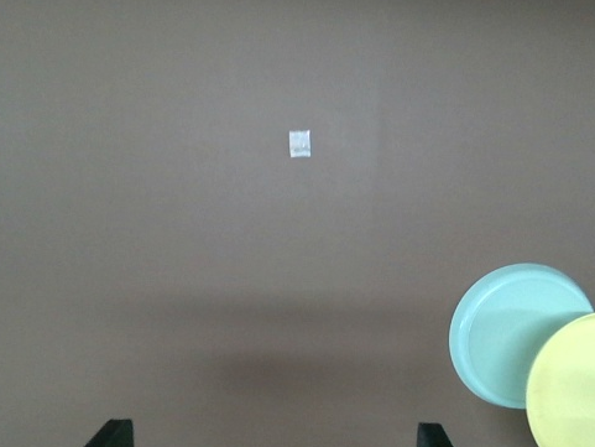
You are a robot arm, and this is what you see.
**Checking: how far is the point at (x=443, y=374) from my camera right now?
A) 112.5 centimetres
B) 58.2 centimetres**
B

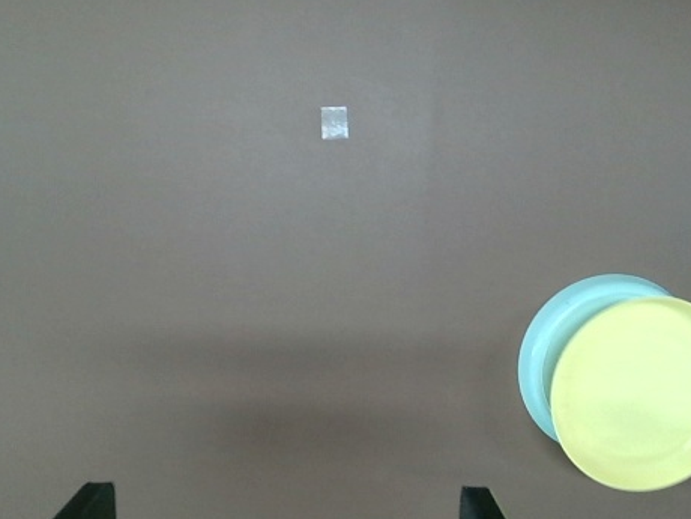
**Checking: how far is the point at (x=679, y=421) from my camera right now?
A) 52.9 centimetres
B) 32.0 centimetres**
A

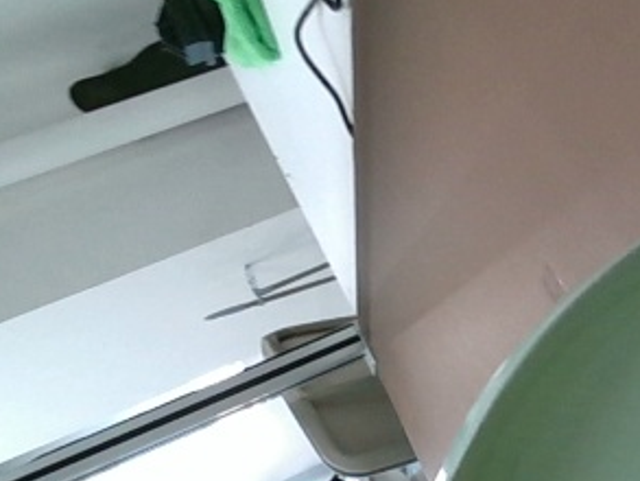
**Checking: how far is the point at (x=623, y=339) from my camera right now?
A) 7.9 centimetres
B) 15.3 centimetres
C) 4.1 centimetres**
B

